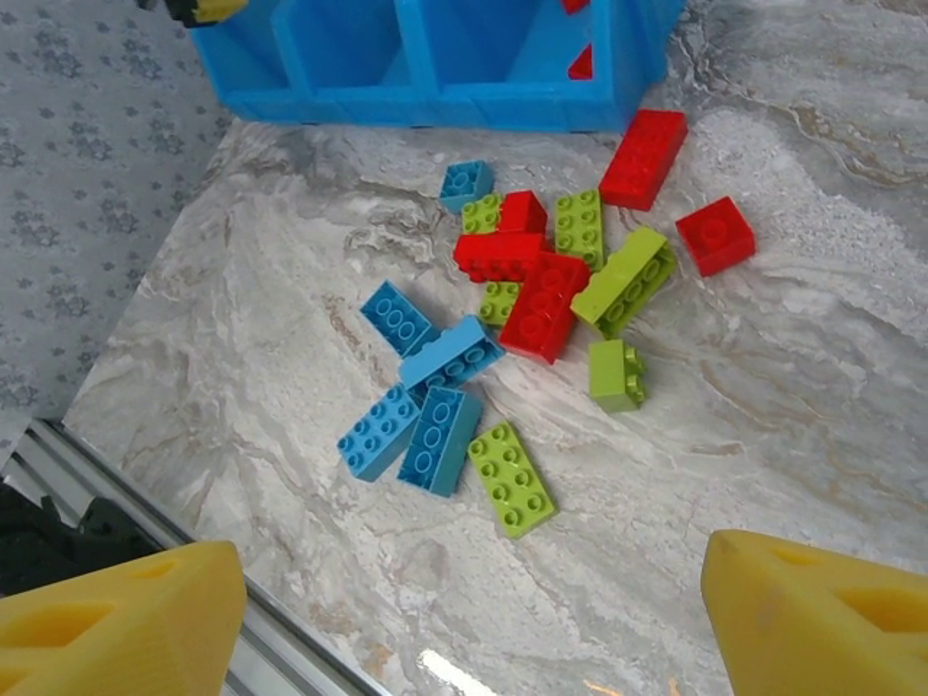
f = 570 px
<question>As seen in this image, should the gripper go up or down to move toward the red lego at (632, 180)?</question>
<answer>Up.</answer>
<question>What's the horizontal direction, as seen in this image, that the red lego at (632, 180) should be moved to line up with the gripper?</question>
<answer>Left.</answer>
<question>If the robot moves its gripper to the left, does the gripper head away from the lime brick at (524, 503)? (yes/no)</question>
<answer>Yes.</answer>
